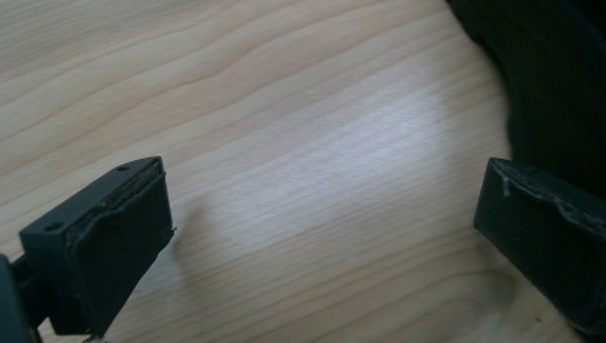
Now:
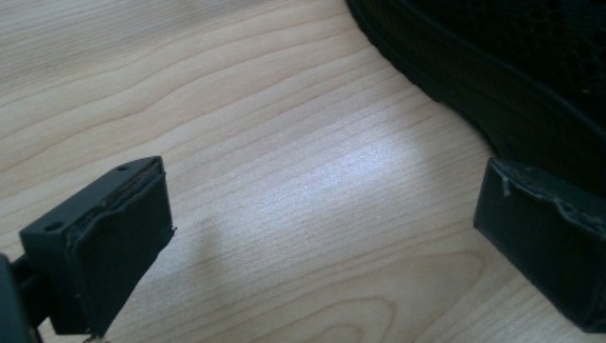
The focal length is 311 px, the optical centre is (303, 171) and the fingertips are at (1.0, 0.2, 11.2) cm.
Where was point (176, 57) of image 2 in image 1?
[248, 16]
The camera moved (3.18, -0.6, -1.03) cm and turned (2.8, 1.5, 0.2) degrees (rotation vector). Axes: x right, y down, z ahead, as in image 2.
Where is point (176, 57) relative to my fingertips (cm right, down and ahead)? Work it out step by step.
In image 1: (248, 16)
Lens distortion: small
Without the rotation = (248, 16) rotated by (-2.8, -1.5, -0.2) degrees = (240, 34)
Disparity in x = 240 - 176 = 64 px
Pixels from centre = 240 - 303 = -63 px
Depth = (focal length * move right - pixels from centre * move ahead) / disparity = (311 * 3.18 - (-63) * (-1.03)) / 64 = (988.98 - 64.89) / 64 = 924.09 / 64 = 14.4 cm
Right of the camera = (x - centre x) * depth / focal length = (176 - 303) * 14.4 / 311 = -5.9 cm
Down from the camera = (y - centre y) * depth / focal length = (57 - 171) * 14.4 / 311 = -5.3 cm
From the fingertips = (right, down, depth) - fingertips = (-5.9, -5.3, 14.4) - (1.0, 0.2, 11.2) = (-6.9, -5.5, 3.2) cm
Between the fingers? no
